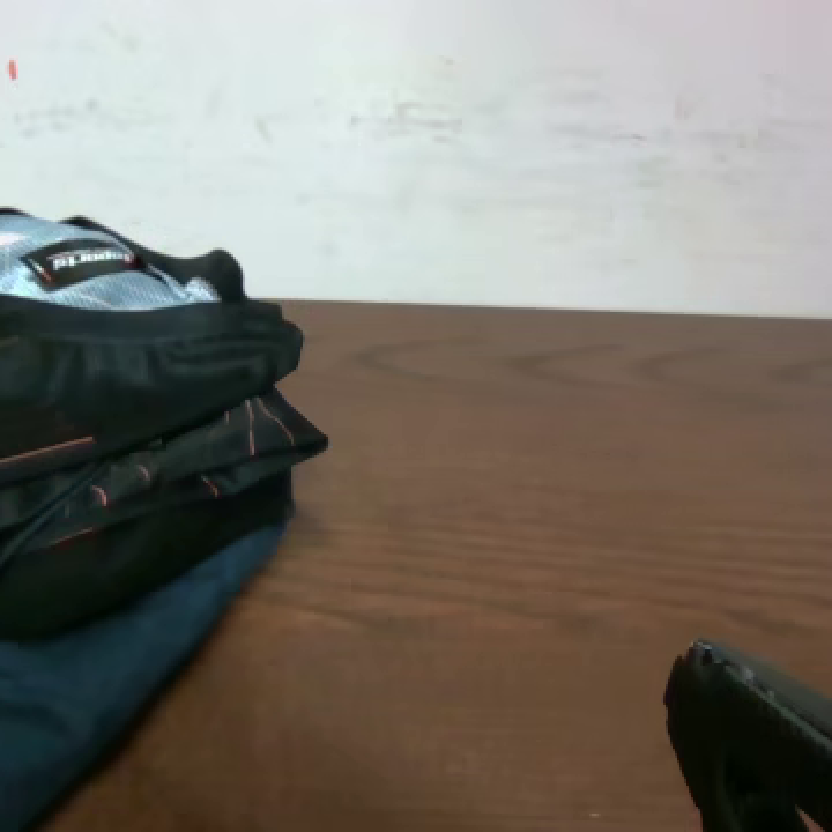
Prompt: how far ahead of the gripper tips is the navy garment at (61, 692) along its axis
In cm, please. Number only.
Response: 10.3

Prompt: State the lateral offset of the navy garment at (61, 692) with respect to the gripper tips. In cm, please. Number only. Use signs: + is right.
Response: -8.1

